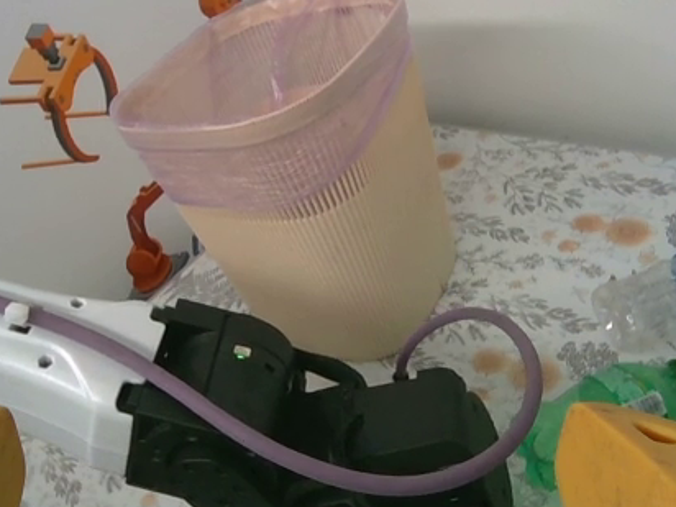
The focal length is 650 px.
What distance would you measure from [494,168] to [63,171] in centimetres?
55.1

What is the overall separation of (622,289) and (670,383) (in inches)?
4.49

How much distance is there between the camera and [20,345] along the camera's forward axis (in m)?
0.263

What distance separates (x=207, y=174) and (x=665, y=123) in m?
0.554

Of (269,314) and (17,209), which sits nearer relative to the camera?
(269,314)

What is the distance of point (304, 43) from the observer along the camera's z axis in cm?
67.3

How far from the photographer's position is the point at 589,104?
81.5cm

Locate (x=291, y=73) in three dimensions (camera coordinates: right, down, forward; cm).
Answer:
(-5.2, -20.0, 70.2)

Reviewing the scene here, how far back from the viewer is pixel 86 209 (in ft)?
2.757

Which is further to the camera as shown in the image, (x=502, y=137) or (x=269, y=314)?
(x=502, y=137)

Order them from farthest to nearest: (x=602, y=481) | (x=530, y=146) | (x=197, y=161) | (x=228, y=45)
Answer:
(x=530, y=146) → (x=228, y=45) → (x=197, y=161) → (x=602, y=481)

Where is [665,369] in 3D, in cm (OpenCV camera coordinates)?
(24.4, 8.6, 51.1)

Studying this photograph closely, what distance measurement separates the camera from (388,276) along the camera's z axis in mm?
596

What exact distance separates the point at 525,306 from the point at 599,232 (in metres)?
0.120

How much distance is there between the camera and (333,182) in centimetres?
51.0

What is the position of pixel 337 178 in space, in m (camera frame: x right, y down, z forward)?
(-0.001, -0.060, 0.509)

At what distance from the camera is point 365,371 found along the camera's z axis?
2.141 feet

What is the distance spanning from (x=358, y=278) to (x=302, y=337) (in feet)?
0.386

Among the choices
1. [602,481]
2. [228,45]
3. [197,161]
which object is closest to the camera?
[602,481]

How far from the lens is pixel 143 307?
0.296m

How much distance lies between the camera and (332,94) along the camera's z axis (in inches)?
18.37

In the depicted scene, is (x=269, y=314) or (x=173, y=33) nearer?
(x=269, y=314)

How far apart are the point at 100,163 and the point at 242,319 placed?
2.028ft
